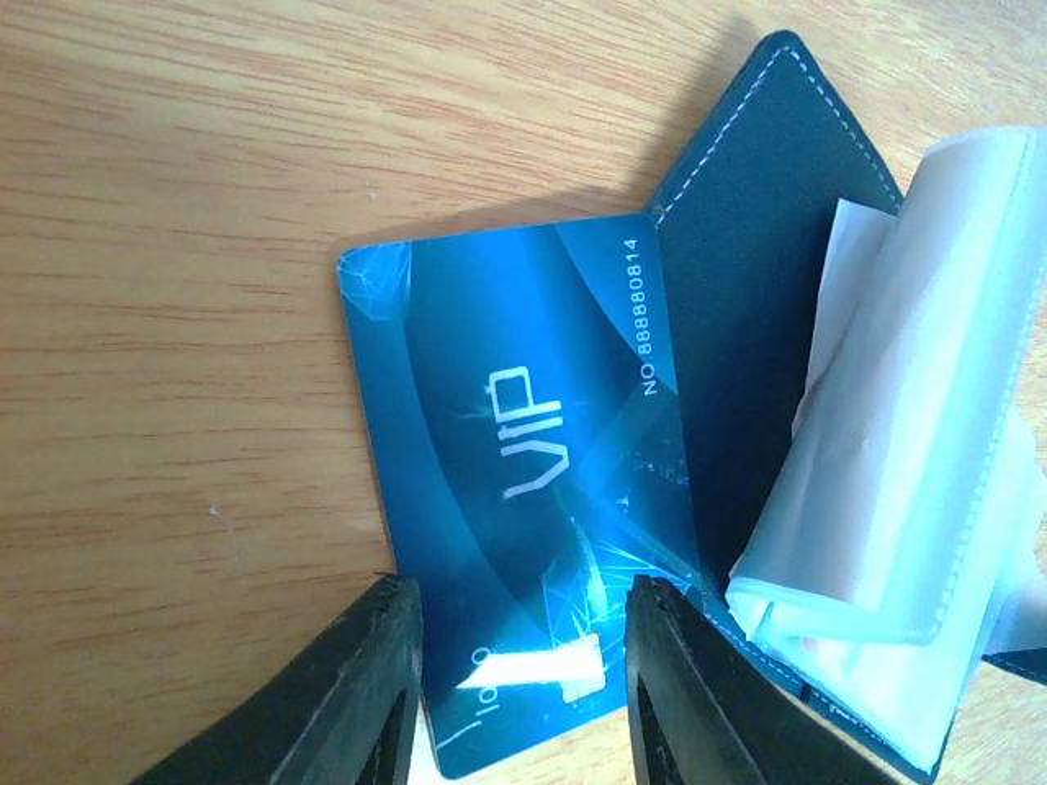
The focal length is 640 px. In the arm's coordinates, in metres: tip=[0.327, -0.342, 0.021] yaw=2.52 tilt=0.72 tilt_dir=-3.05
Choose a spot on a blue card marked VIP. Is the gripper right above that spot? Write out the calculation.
Blue card marked VIP: pixel (507, 491)
Spot straight below the gripper: (497, 600)
Offset right in the picture ≈ 0.001 m
Offset up in the picture ≈ 0.017 m
Picture right, in the arm's axes = (cos(yaw), sin(yaw)) = (cos(2.52), sin(2.52)) = (-0.813, 0.582)
Picture up, in the arm's axes = (-sin(yaw), cos(yaw)) = (-0.582, -0.813)
Move = offset right * picture right + offset up * picture up = 0.001 * (-0.813, 0.582) + 0.017 * (-0.582, -0.813) = (-0.011, -0.013) m
New position = tip + move = (0.327, -0.342) + (-0.011, -0.013) = (0.316, -0.355) m
Distance to move = sqrt((-0.011)^2 + (-0.013)^2) = 0.017 m
Lined up (within 0.02 m)? 0.017 < 0.02, so yes
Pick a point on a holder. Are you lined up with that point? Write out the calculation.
Holder: pixel (769, 296)
Spot straight below the gripper: (497, 600)
Offset right in the picture ≈ 0.061 m
Offset up in the picture ≈ 0.052 m
Picture right, in the arm's axes = (cos(yaw), sin(yaw)) = (cos(2.52), sin(2.52)) = (-0.813, 0.582)
Picture up, in the arm's axes = (-sin(yaw), cos(yaw)) = (-0.582, -0.813)
Move = offset right * picture right + offset up * picture up = 0.061 * (-0.813, 0.582) + 0.052 * (-0.582, -0.813) = (-0.080, -0.007) m
New position = tip + move = (0.327, -0.342) + (-0.080, -0.007) = (0.247, -0.349) m
Distance to move = sqrt((-0.080)^2 + (-0.007)^2) = 0.080 m
Lined up (within 0.02 m)? 0.080 >= 0.02, so no
